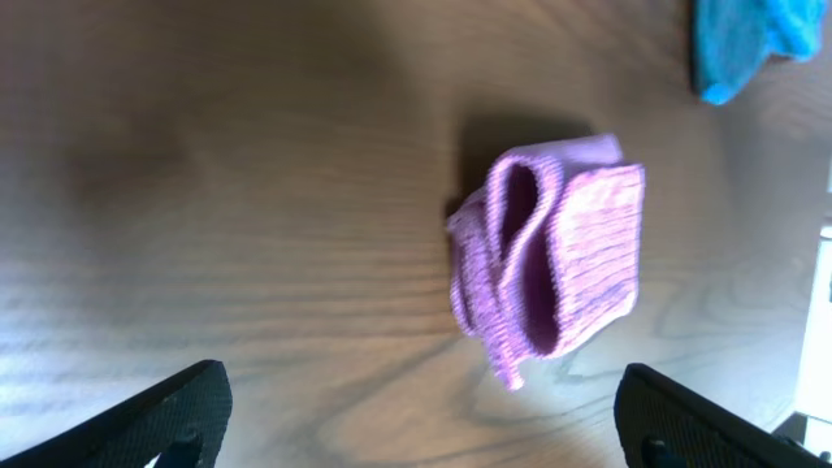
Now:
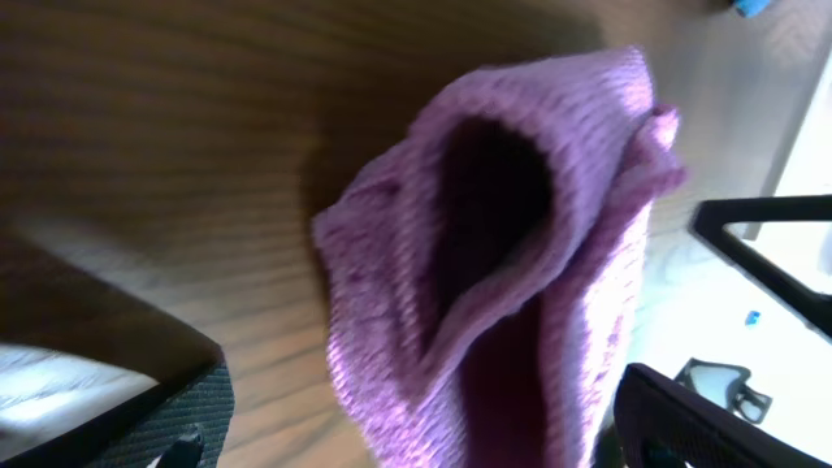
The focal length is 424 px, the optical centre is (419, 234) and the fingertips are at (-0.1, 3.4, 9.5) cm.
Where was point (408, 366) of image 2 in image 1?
[494, 272]
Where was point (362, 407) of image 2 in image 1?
[473, 301]
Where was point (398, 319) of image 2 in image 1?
[487, 253]
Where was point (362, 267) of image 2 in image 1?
[471, 232]
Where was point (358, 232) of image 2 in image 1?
[468, 219]
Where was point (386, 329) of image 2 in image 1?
[484, 257]
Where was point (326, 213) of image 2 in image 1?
[453, 215]
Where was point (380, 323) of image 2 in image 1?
[481, 255]
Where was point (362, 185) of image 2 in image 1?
[468, 202]
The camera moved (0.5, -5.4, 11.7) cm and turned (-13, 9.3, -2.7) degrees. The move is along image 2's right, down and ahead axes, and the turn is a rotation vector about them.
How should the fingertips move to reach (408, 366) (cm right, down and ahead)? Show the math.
Same point in image 1: (494, 272)
Lens distortion: small
Corrected for the turn = (494, 272) rotated by (13, -9.3, 2.7) degrees = (425, 177)
Shift in y = 177 - 366 = -189 px
Pixels from centre = 177 - 234 = -57 px
Depth = (focal length * move down - pixels from centre * move ahead) / shift = (424 * (-5.4) - (-57) * 11.7) / (-189) = (-2289.6 - (-666.9)) / (-189) = -1622.7 / (-189) = 8.6 cm
Right of the camera = (x - centre x) * depth / focal length = (408 - 419) * 8.6 / 424 = -0.2 cm
Down from the camera = (y - centre y) * depth / focal length = (366 - 234) * 8.6 / 424 = 2.7 cm
Offset = (right, down, depth) - fingertips = (-0.2, 2.7, 8.6) - (-0.1, 3.4, 9.5) = (-0.1, -0.7, -0.9) cm
Between the fingers? maybe
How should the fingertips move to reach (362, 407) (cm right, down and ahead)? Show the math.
Same point in image 1: (473, 301)
Lens distortion: small
Corrected for the turn = (473, 301) rotated by (13, -9.3, 2.7) degrees = (403, 205)
Shift in y = 205 - 407 = -202 px
Pixels from centre = 205 - 234 = -29 px
Depth = (focal length * move down - pixels from centre * move ahead) / shift = (424 * (-5.4) - (-29) * 11.7) / (-202) = (-2289.6 - (-339.3)) / (-202) = -1950.3 / (-202) = 9.7 cm
Right of the camera = (x - centre x) * depth / focal length = (362 - 419) * 9.7 / 424 = -1.3 cm
Down from the camera = (y - centre y) * depth / focal length = (407 - 234) * 9.7 / 424 = 4.0 cm
Offset = (right, down, depth) - fingertips = (-1.3, 4.0, 9.7) - (-0.1, 3.4, 9.5) = (-1.2, 0.6, 0.2) cm
Between the fingers? yes
